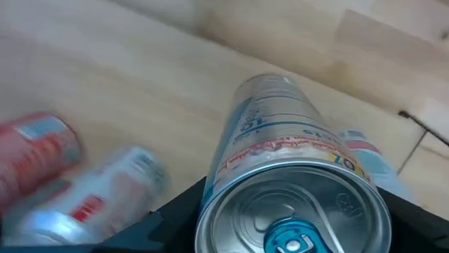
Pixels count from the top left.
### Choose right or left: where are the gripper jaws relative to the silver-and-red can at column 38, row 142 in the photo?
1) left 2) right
2

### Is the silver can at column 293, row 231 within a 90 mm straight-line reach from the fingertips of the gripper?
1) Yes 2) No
1

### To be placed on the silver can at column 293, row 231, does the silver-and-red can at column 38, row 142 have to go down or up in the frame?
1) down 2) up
1

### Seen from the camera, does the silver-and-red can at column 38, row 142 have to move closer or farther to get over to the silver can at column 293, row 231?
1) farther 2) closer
2

